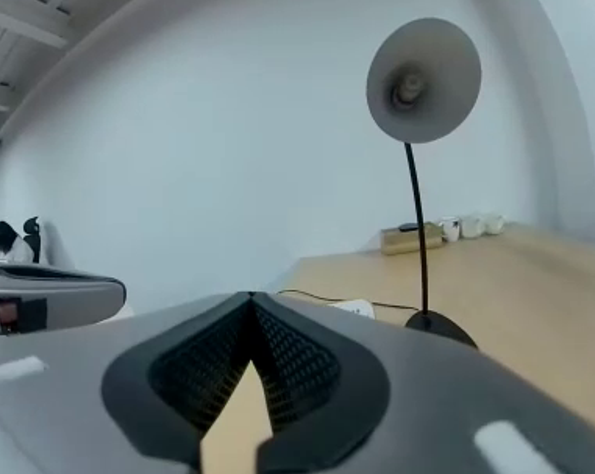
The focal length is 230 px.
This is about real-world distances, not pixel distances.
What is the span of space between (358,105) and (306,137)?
28.1cm

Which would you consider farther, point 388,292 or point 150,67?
point 150,67

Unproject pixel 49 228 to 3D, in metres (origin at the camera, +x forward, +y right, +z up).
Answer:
(1.629, -2.453, -0.076)

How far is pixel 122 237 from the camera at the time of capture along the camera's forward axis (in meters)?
1.395

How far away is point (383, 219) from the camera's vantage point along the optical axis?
3.476ft

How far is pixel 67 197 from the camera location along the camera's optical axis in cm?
146.9

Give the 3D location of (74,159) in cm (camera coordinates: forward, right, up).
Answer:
(136.7, -185.3, 54.9)

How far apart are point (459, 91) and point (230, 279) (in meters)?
1.255

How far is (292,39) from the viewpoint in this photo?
2.985 feet

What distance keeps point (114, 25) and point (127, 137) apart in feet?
3.331

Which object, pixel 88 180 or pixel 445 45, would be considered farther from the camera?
pixel 88 180

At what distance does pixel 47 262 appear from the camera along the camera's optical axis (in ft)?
5.758

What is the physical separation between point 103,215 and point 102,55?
1.330 metres

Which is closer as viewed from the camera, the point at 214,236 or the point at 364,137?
the point at 364,137

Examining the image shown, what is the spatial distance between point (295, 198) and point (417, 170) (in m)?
0.564

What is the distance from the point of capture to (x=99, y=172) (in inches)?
52.21

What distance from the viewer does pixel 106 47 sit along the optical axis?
1.076m

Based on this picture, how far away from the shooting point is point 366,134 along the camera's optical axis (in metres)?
0.983

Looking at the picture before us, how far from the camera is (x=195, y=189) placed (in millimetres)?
1194

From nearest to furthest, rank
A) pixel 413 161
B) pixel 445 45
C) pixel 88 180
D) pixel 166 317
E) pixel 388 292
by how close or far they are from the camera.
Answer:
pixel 166 317, pixel 445 45, pixel 413 161, pixel 388 292, pixel 88 180

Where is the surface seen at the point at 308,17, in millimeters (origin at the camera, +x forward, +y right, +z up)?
(866, 102, 1072)

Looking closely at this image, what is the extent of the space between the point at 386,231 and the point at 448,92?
2.763 feet

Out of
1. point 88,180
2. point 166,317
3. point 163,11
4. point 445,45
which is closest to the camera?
point 166,317
